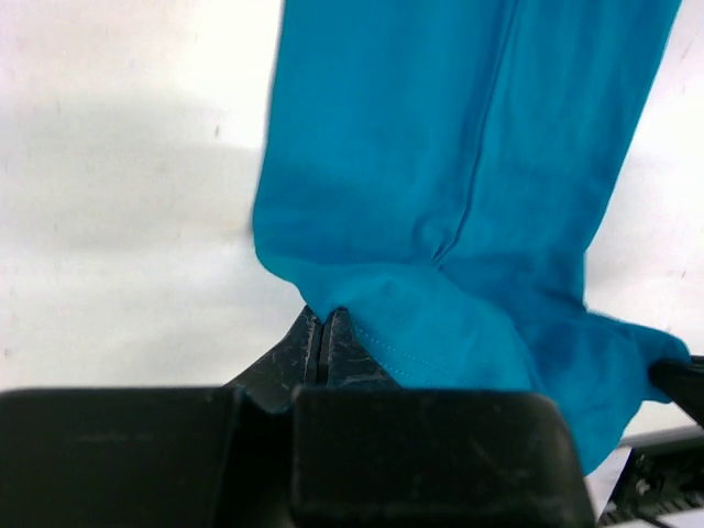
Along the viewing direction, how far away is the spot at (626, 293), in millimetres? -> 311 mm
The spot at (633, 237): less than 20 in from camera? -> yes
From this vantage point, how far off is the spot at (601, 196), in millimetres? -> 263 mm
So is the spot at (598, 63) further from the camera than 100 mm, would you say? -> yes
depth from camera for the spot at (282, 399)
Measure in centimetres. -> 7.2 cm
